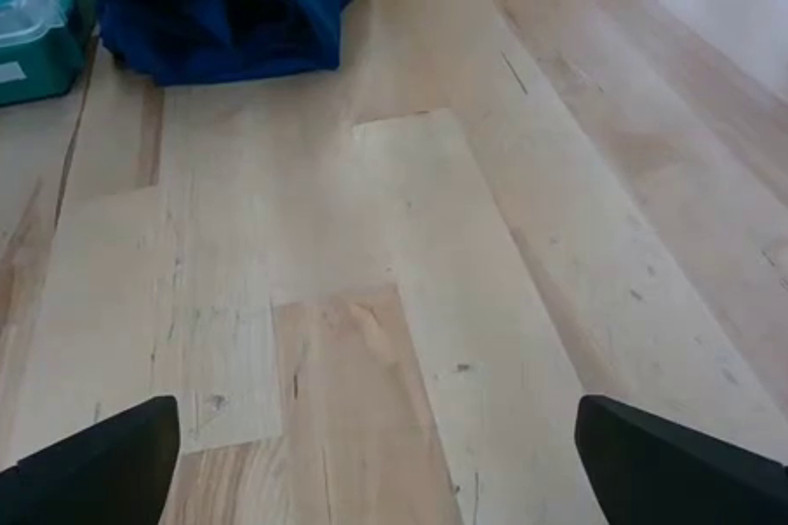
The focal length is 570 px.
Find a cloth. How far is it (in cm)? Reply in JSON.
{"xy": [183, 40], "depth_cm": 27.9}
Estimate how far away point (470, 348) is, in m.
0.174
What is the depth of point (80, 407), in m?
0.181
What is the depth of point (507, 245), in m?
0.196
